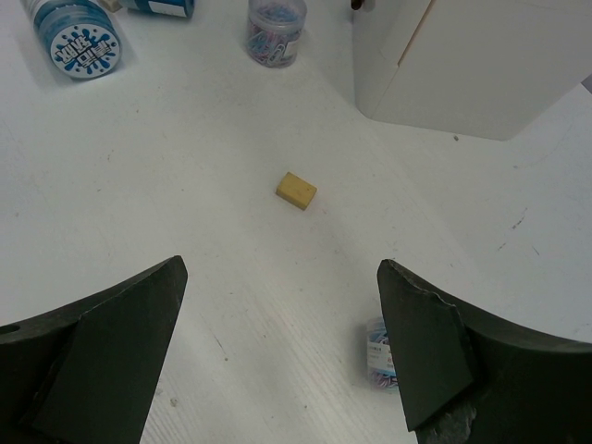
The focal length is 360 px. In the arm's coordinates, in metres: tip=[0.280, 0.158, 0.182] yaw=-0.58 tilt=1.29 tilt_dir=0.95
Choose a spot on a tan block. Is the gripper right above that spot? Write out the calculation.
Tan block: at (292, 190)
Where the gripper would land: (255, 324)
Gap right in the image ≈ 0.027 m
Gap up in the image ≈ 0.118 m
Image right, in the arm's axes = (cos(yaw), sin(yaw)) = (cos(-0.58), sin(-0.58)) = (0.836, -0.548)
Image up, in the arm's axes = (-sin(yaw), cos(yaw)) = (0.548, 0.836)
Move = gap right * image right + gap up * image up = 0.027 * (0.836, -0.548) + 0.118 * (0.548, 0.836) = (0.087, 0.084) m
Target = tip + move = (0.280, 0.158) + (0.087, 0.084) = (0.367, 0.242) m
Length of the move = sqrt(0.087^2 + 0.084^2) = 0.121 m
Lined up (within 0.02 m)? 0.121 >= 0.02, so no
